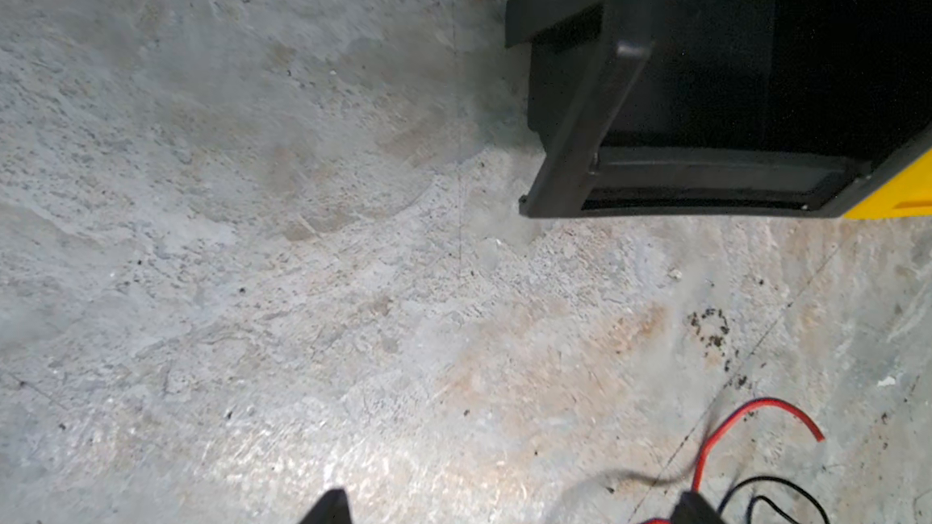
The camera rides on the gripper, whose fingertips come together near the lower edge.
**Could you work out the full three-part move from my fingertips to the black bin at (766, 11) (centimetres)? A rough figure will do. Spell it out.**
ten centimetres right, six centimetres up, sixteen centimetres forward

